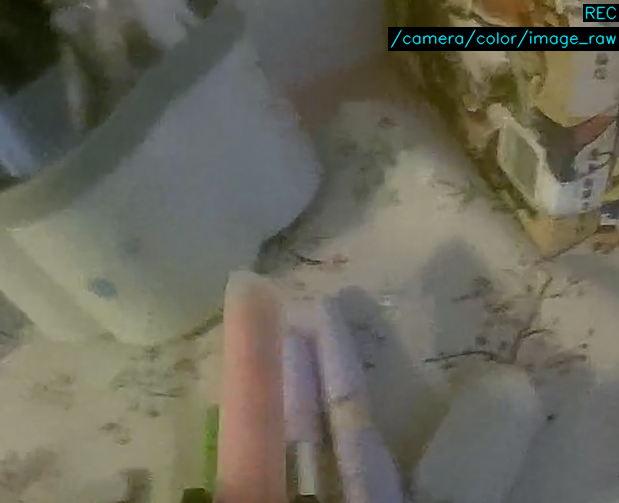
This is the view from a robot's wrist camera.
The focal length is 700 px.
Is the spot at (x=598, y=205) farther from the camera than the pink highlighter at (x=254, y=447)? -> Yes.
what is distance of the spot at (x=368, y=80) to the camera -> 32.9 centimeters.
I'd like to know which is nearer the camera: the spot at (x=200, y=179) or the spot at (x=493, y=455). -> The spot at (x=493, y=455).
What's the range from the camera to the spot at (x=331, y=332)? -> 22.9 centimeters.
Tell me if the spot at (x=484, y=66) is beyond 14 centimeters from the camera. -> Yes.
